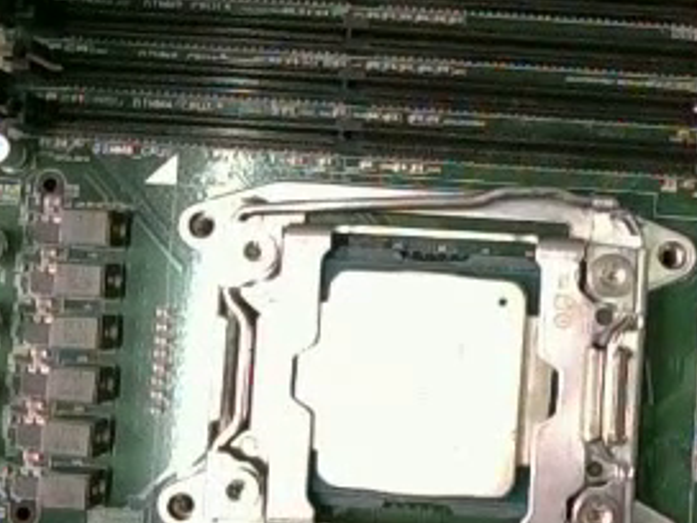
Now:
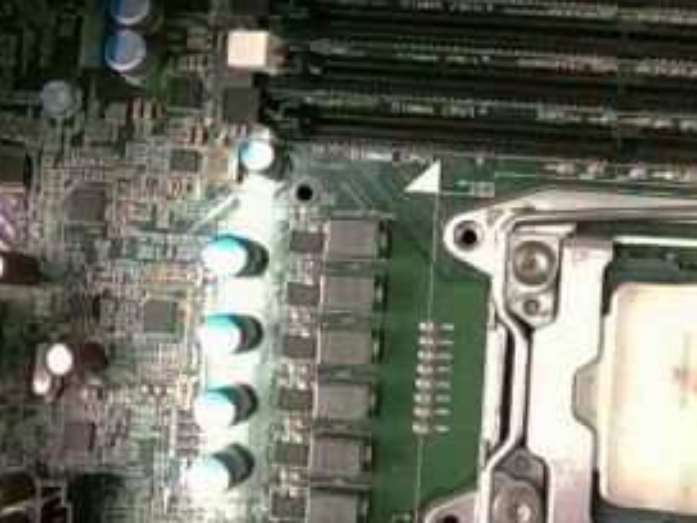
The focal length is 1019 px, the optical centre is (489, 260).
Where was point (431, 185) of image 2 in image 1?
[169, 177]
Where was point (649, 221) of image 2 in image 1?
[375, 211]
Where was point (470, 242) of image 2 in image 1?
[203, 231]
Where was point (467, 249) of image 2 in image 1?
[200, 238]
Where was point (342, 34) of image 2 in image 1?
[86, 33]
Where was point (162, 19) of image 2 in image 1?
out of view
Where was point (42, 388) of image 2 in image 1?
out of view
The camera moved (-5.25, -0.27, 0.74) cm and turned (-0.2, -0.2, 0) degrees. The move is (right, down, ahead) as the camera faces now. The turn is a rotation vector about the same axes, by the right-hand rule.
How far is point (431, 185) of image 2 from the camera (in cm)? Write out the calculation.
Match in image 1: (169, 177)
Lens distortion: small
With the camera's turn undone = (169, 177) rotated by (0.2, 0.2, 0) degrees = (173, 174)
Disparity in x = 173 − 431 = -258 px
Pixels from centre = 173 − 489 = -316 px
Depth = (focal length × move right − pixels from centre × move ahead) / disparity = (1019 × (-5.25) − (-316) × 0.74) / (-258) = (-5349.75 − (-233.84)) / (-258) = -5115.91 / (-258) = 19.8 cm
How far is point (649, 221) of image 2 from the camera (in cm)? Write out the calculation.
Match in image 1: (375, 211)
Lens distortion: small
With the camera's turn undone = (375, 211) rotated by (0.2, 0.2, 0) degrees = (379, 207)
Disparity in x = 379 − 649 = -270 px
Pixels from centre = 379 − 489 = -110 px
Depth = (focal length × move right − pixels from centre × move ahead) / disparity = (1019 × (-5.25) − (-110) × 0.74) / (-270) = (-5349.75 − (-81.4)) / (-270) = -5268.35 / (-270) = 19.5 cm
